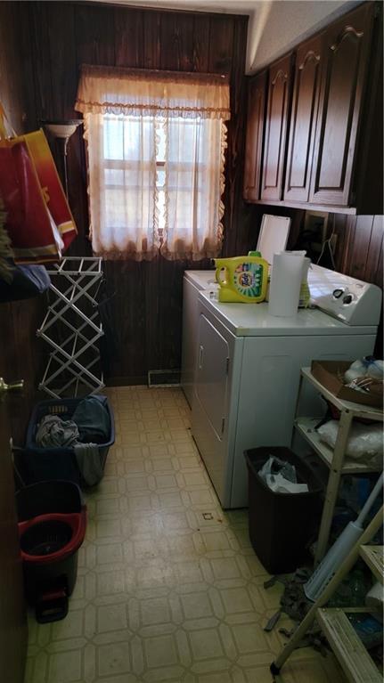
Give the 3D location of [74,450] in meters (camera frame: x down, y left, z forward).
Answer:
(0.51, 0.55, 2.06)

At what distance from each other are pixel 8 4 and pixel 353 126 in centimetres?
205

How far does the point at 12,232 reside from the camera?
3.69 feet

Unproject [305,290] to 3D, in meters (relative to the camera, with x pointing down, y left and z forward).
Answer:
(-0.24, -0.55, 2.11)

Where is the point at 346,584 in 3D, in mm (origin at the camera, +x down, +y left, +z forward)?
(874, -554, 1572)

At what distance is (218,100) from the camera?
284 cm

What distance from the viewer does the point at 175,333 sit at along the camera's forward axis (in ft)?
11.0

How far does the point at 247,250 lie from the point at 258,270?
1.15 meters

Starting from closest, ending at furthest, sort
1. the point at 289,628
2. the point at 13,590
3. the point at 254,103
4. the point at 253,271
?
1. the point at 13,590
2. the point at 289,628
3. the point at 253,271
4. the point at 254,103

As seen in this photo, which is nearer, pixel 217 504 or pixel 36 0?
pixel 217 504

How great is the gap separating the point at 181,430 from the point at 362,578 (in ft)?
4.69

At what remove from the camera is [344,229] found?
2.22 meters

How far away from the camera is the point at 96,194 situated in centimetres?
284

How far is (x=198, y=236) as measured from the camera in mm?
3072

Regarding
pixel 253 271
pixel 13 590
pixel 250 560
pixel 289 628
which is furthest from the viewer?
pixel 253 271

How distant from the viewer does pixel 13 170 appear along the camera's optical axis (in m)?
1.09

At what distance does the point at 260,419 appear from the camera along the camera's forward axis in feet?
6.40

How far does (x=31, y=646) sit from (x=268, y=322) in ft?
4.78

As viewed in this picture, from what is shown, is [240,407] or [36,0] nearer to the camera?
[240,407]

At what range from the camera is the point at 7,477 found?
1.19m

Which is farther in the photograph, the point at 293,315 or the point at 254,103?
the point at 254,103

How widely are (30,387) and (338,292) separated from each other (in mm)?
1730

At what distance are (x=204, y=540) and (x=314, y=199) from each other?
5.22ft
